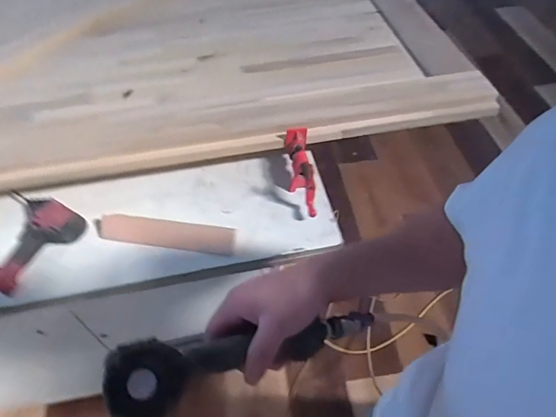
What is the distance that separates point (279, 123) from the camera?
2.978 ft

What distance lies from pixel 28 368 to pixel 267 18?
118.5 cm

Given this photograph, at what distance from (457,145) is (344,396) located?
1.211 metres

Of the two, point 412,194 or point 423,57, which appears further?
point 412,194

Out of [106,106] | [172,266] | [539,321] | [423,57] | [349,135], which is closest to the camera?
[539,321]

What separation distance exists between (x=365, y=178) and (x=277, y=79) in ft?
3.344

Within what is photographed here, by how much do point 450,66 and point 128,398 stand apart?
3.707 feet

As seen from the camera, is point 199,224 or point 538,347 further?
point 199,224

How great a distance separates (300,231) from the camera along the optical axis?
33.15 inches

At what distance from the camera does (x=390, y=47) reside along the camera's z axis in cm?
109.6

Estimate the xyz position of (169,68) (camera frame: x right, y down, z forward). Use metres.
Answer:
(-0.280, -0.362, 1.061)

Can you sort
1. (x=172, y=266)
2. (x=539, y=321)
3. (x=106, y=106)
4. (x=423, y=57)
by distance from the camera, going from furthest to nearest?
(x=423, y=57) → (x=106, y=106) → (x=172, y=266) → (x=539, y=321)

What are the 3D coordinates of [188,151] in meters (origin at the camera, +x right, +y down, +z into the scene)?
(-0.194, -0.123, 0.891)

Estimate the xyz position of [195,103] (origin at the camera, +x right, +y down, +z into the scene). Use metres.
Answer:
(-0.199, -0.255, 0.999)

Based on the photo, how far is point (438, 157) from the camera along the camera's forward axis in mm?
1890

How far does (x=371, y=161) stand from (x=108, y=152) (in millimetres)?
1314

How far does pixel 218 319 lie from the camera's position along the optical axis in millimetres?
377

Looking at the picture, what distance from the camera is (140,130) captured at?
2.988ft

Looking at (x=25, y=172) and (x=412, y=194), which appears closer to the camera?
(x=25, y=172)

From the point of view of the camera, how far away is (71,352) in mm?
1065

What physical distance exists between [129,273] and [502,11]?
2.521 metres

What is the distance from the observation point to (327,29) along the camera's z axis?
3.986ft

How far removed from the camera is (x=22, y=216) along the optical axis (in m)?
0.893
